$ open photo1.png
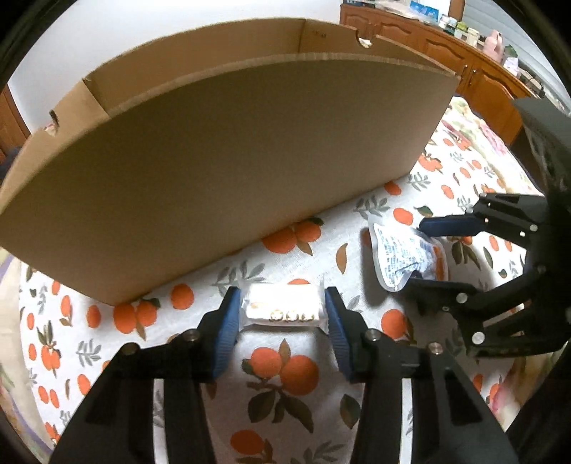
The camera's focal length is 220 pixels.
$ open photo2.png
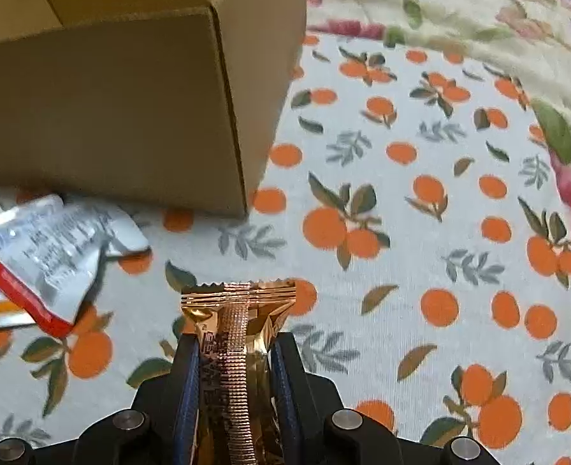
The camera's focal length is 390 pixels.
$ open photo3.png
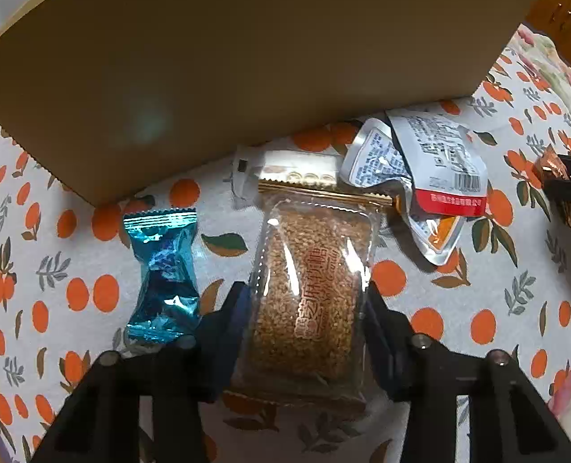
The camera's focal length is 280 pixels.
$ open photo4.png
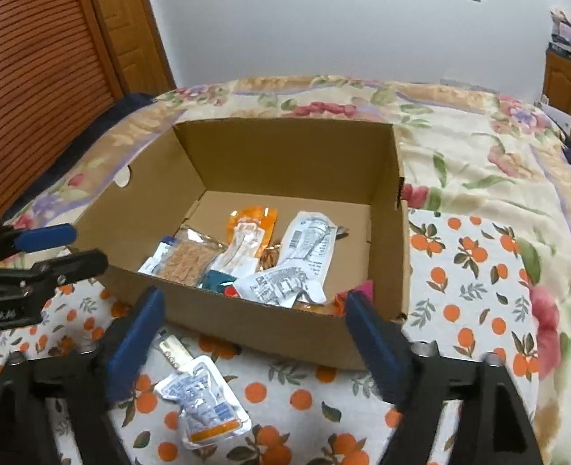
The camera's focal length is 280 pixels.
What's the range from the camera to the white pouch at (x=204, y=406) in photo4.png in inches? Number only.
8.0
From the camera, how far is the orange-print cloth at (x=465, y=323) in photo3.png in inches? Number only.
4.8
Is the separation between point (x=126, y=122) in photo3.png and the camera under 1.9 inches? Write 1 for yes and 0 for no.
0
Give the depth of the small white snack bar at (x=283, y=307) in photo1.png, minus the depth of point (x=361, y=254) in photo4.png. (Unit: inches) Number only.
-8.1
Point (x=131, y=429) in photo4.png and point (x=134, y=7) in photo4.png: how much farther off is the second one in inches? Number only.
36.2
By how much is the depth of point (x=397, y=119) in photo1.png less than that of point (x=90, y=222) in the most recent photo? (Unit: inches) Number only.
5.4
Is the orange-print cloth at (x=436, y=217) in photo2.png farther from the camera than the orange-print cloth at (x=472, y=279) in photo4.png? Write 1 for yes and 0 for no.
0
